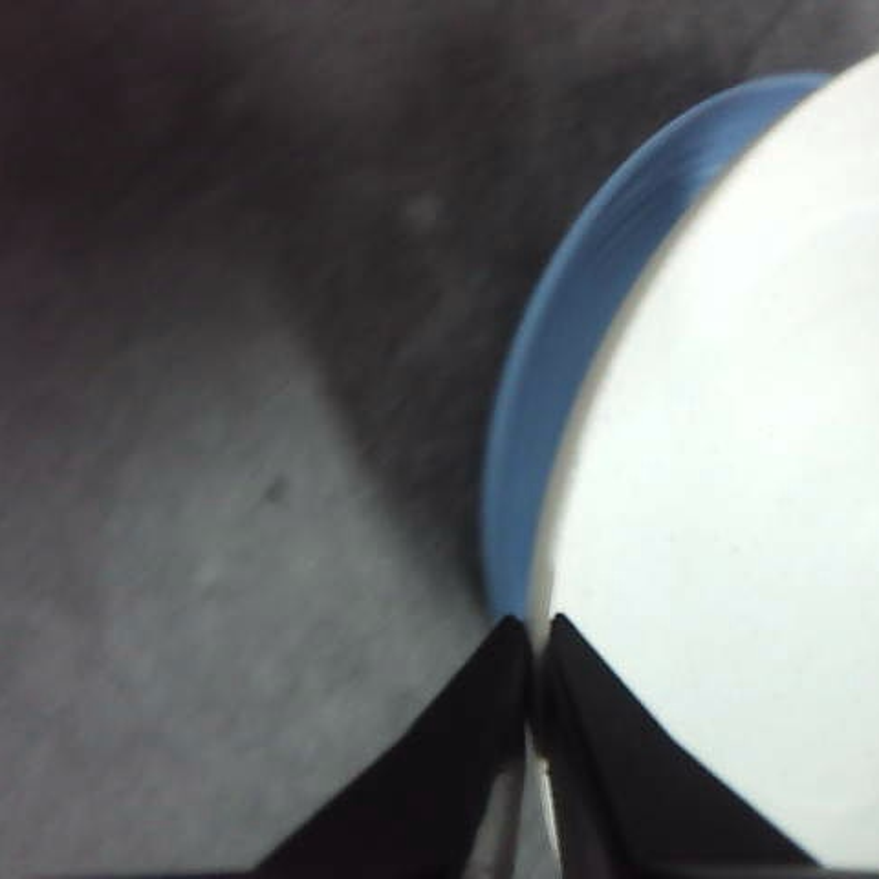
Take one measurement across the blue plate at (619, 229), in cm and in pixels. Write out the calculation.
True size ≈ 12.3 cm
Edges: (482, 535), (734, 88)
Size in pixels = √((734 - 482)² + (535 - 88)²) = 513 px
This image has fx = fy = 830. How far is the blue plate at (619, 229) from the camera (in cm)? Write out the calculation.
Distance from the camera = focal length · true size / size in pixels = 830 · 12.3 / 513 = 19.9 cm
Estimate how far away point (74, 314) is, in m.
0.16
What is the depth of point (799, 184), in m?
0.14
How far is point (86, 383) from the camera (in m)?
0.16
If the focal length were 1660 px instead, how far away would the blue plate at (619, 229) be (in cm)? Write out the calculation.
Distance from the camera = focal length · true size / size in pixels = 1660 · 12.3 / 513 = 39.8 cm
